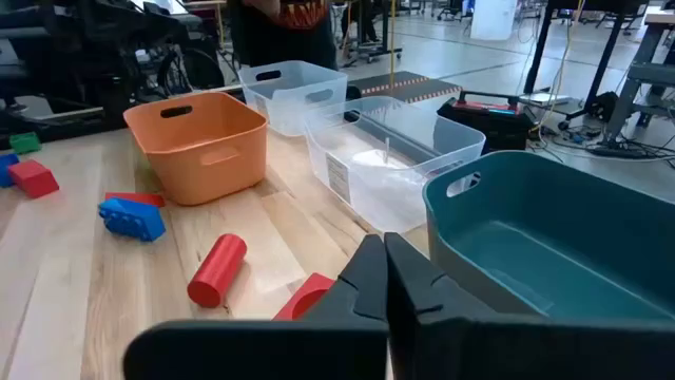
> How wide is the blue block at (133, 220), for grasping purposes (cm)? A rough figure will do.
Probably around 4 cm.
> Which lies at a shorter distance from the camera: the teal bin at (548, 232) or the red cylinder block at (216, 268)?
I'd say the red cylinder block.
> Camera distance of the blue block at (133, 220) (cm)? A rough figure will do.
Around 34 cm.
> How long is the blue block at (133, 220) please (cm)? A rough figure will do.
It's 7 cm long.
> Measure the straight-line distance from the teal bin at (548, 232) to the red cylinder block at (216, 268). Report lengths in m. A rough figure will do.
About 0.31 m, straight-line.
